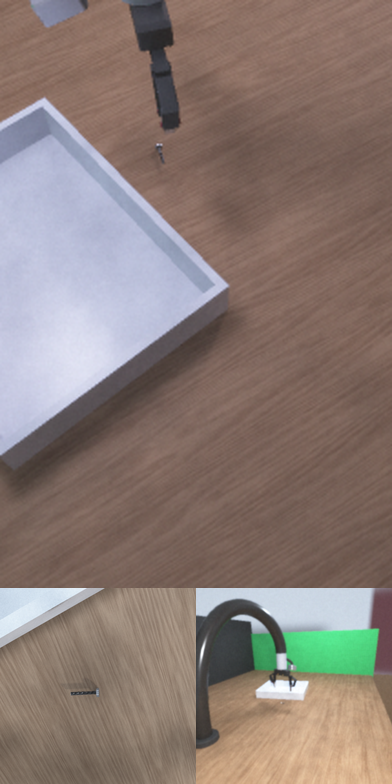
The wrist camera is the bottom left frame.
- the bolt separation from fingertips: 0.08 meters
